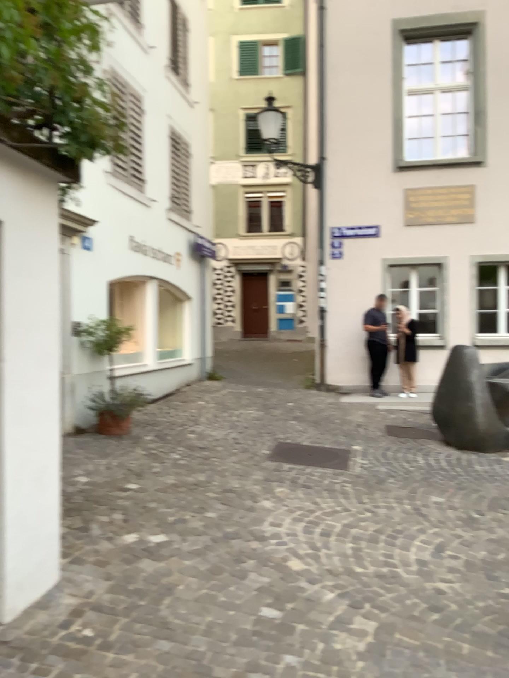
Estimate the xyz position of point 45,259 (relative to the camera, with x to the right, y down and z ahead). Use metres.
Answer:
(-1.03, -0.38, 2.76)

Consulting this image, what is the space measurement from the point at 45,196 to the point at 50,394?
98 cm

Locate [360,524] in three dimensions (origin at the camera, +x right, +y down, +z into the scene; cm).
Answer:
(76, 137, 409)

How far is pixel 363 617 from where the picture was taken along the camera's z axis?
2830 mm

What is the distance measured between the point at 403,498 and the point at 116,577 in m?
2.65

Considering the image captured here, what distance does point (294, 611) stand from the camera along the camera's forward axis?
281 centimetres

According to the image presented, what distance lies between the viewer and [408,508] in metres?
4.50

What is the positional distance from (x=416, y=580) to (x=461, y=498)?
1.75m

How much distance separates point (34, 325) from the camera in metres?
2.70

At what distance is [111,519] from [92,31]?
2901mm

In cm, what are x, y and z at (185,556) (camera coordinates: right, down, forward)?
(-41, 129, 331)

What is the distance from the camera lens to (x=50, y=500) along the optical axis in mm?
2828

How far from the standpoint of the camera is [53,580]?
285 centimetres

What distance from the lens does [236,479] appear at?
4.84 m

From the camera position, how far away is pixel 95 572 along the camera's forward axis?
3.04 metres

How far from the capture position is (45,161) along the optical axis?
8.94 ft

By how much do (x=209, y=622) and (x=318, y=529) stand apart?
1420 mm
